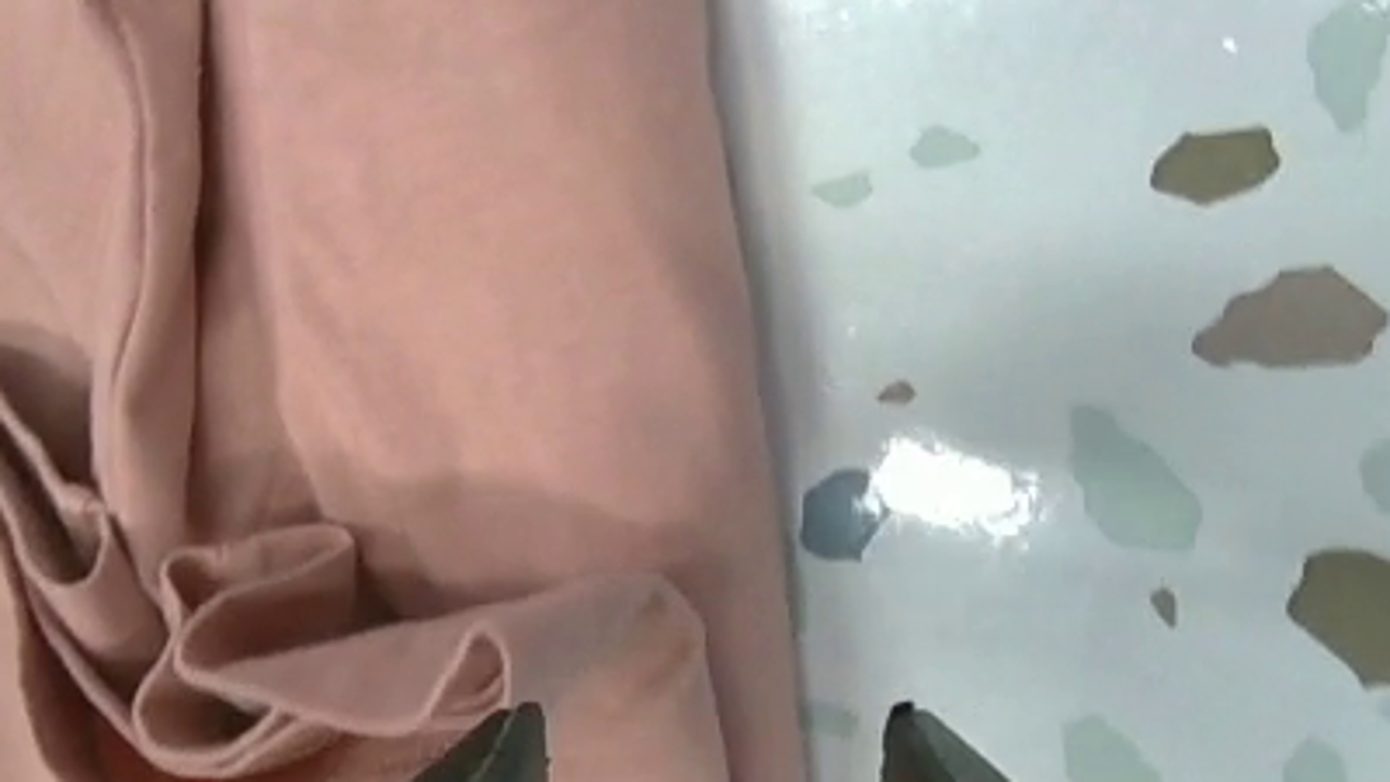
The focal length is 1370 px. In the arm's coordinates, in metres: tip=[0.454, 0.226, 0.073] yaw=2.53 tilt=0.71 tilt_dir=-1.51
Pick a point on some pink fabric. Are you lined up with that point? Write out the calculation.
Pink fabric: pixel (220, 81)
Spot straight below the gripper: (901, 578)
Error right in the image ≈ -0.100 m
Error up in the image ≈ 0.068 m
Image right, in the arm's axes = (cos(yaw), sin(yaw)) = (cos(2.53), sin(2.53)) = (-0.819, 0.574)
Image up, in the arm's axes = (-sin(yaw), cos(yaw)) = (-0.574, -0.819)
Move = error right × image right + error up × image up = -0.100 × (-0.819, 0.574) + 0.068 × (-0.574, -0.819) = (0.043, -0.113) m
Goal = tip + move = (0.454, 0.226) + (0.043, -0.113) = (0.497, 0.113) m
Distance to move = √(0.043² + (-0.113)²) = 0.121 m
Lined up (within 0.02 m)? 0.121 ≥ 0.02, so no
